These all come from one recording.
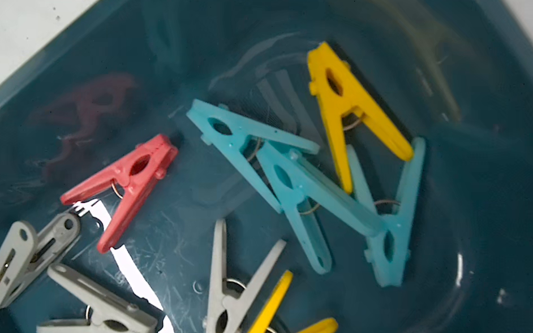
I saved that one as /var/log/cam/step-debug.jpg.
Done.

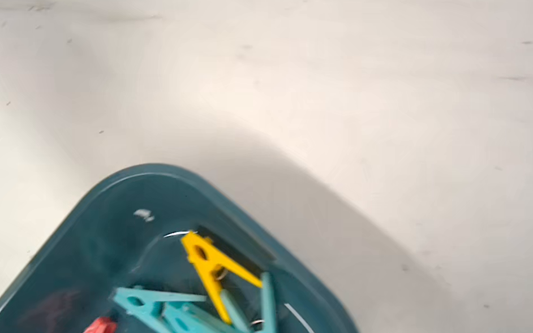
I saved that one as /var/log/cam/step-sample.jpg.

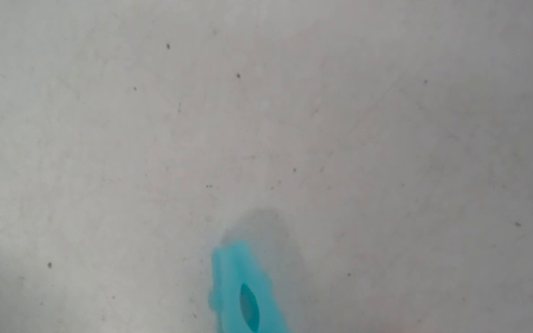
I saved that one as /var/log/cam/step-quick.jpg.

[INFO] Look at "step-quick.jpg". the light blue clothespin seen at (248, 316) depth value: 100 mm
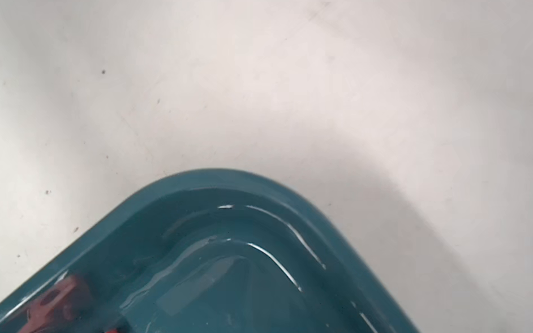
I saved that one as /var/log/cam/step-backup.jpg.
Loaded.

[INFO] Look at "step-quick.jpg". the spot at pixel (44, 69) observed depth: 106 mm
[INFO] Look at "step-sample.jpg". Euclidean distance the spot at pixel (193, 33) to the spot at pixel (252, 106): 73 mm
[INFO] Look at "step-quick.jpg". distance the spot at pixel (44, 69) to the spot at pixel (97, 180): 31 mm
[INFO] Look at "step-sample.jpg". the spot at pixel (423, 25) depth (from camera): 257 mm
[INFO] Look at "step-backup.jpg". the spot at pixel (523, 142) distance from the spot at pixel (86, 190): 208 mm
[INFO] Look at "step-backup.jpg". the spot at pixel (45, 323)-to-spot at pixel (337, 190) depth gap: 41 mm
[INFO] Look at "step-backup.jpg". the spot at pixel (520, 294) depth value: 172 mm
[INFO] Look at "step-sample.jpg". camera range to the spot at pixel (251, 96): 261 mm
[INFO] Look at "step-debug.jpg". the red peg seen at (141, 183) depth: 164 mm
